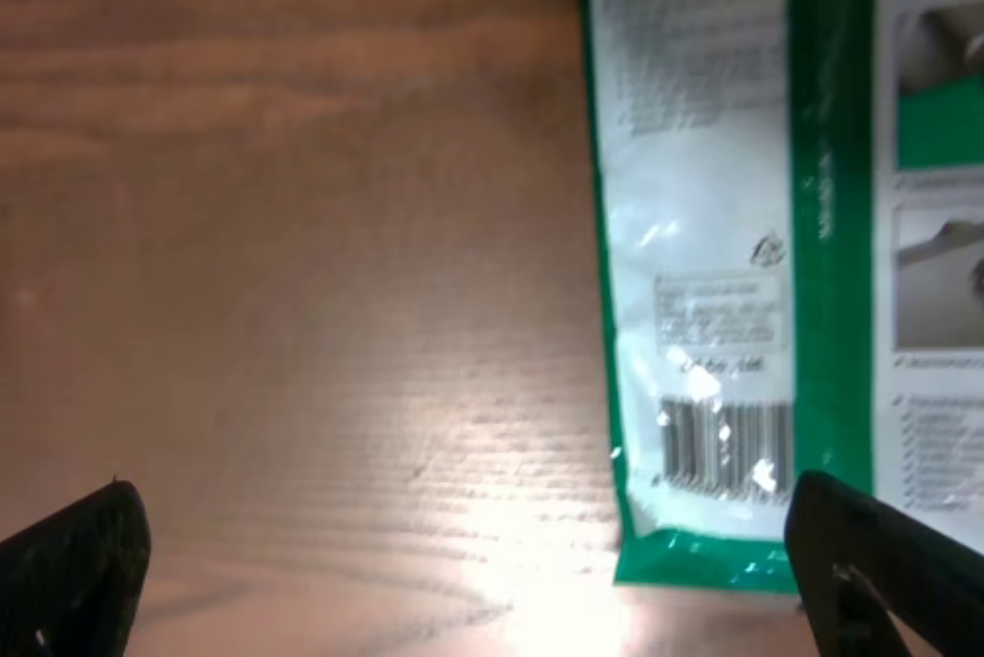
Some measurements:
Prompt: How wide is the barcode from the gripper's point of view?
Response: 3.5 centimetres

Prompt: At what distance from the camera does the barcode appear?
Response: 18.8 centimetres

